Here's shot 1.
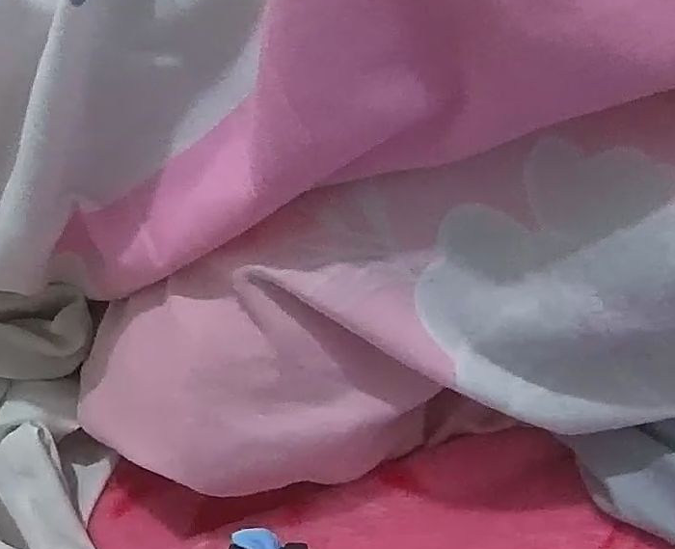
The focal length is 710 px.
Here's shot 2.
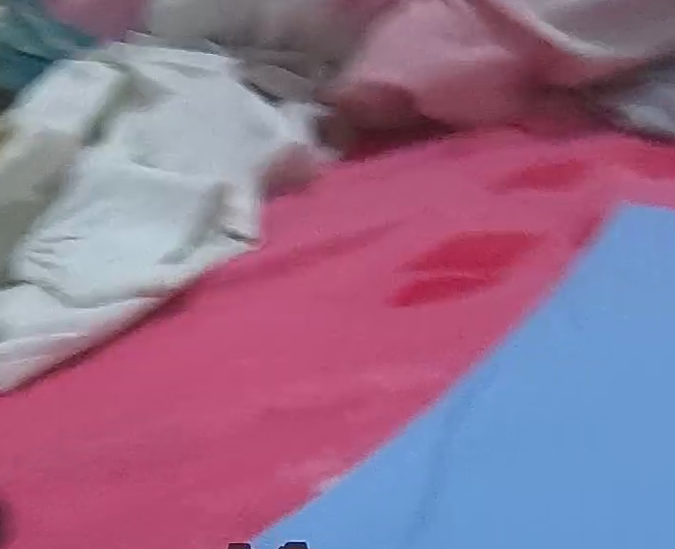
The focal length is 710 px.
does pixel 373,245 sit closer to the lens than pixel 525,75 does Yes.
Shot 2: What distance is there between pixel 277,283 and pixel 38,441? Looks like 13.2 centimetres.
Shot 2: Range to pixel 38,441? 25.4 centimetres.
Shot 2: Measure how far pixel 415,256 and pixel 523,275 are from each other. Just about 5.7 centimetres.
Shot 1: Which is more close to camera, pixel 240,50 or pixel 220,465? Closer: pixel 240,50
